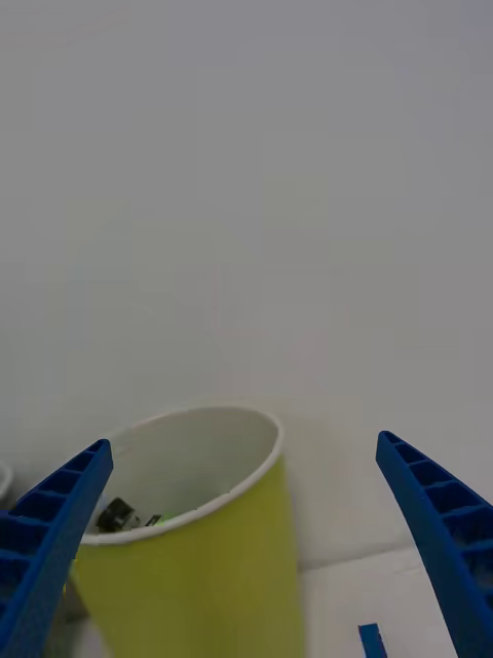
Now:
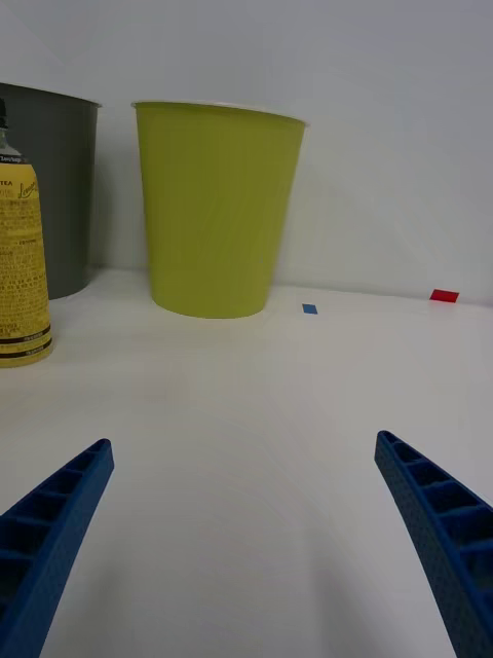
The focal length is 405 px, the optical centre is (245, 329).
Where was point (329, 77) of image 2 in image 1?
[288, 327]
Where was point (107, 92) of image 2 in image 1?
[26, 432]
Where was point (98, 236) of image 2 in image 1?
[66, 589]
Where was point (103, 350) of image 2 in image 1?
out of view
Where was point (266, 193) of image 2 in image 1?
[259, 584]
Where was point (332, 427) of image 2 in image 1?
out of view
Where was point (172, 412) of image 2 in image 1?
out of view
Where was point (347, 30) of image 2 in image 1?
[291, 273]
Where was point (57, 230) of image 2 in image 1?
out of view
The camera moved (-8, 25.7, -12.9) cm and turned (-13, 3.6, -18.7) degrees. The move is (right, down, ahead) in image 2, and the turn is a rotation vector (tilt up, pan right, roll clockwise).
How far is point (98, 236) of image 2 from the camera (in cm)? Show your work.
In image 1: (66, 589)
Lens distortion: small
With the camera's turn undone = (66, 589) rotated by (13, -3.6, 18.7) degrees = (-3, 414)
Disparity in y = 414 - 236 = 178 px
Pixels from centre = 414 - 329 = 85 px
Depth = (focal length · move down - pixels from centre · move ahead) / disparity = (405 · 25.7 - 85 · (-12.9)) / 178 = (10408.5 - (-1096.5)) / 178 = 11505 / 178 = 64.6 cm
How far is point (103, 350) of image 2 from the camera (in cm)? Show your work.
In image 1: out of view, so can't triangulate
Depth by eye ≈ 39.1 cm
